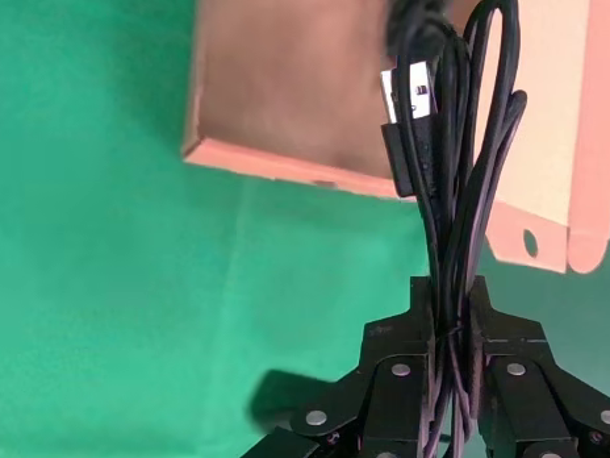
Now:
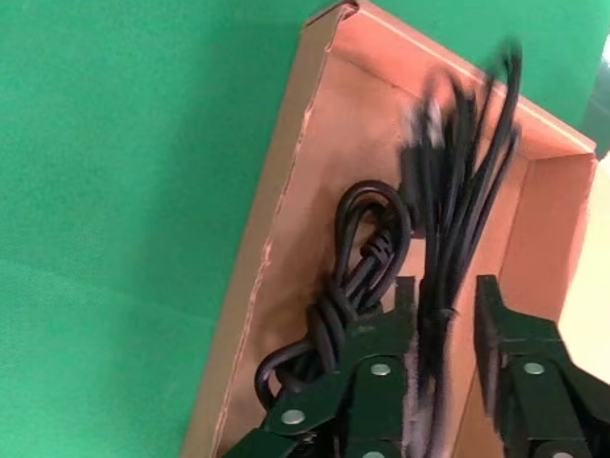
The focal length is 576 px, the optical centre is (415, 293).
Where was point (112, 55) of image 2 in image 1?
out of view
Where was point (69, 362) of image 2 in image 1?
[97, 65]
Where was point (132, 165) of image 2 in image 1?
out of view
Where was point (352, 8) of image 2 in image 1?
out of view
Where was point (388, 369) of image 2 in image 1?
on the gripper
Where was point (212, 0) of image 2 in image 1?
out of view
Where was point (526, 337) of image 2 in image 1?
on the gripper
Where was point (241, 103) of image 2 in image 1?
out of view
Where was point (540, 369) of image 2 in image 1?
on the gripper
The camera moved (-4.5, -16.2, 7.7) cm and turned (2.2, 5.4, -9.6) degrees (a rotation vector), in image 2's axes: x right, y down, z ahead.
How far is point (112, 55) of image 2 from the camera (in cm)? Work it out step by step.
In image 1: out of view, so can't triangulate
Estimated depth ≈ 20.7 cm
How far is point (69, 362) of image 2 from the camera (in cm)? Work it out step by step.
In image 1: (97, 65)
Lens distortion: small
With the camera's turn undone = (97, 65) rotated by (-2.2, -5.4, 9.6) degrees = (72, 22)
Shift in y = 22 - 362 = -340 px
Pixels from centre = 22 - 293 = -271 px
Depth = (focal length * move down - pixels from centre * move ahead) / shift = (576 * (-16.2) - (-271) * 7.7) / (-340) = (-9331.2 - (-2086.7)) / (-340) = -7244.5 / (-340) = 21.3 cm
